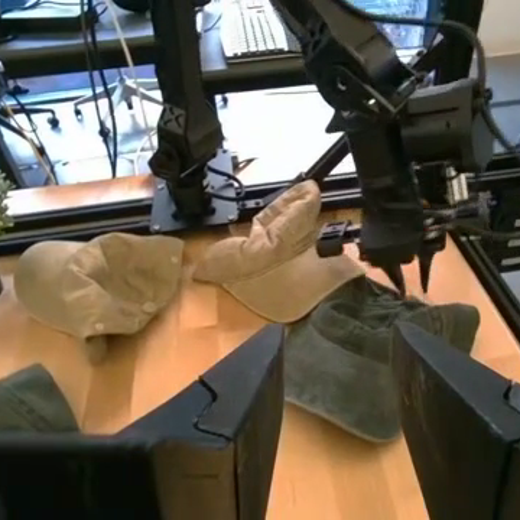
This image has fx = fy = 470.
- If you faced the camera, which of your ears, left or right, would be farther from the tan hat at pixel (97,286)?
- Left.
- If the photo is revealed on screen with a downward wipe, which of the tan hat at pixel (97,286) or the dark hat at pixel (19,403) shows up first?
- The tan hat.
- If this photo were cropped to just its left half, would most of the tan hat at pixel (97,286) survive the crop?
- Yes.
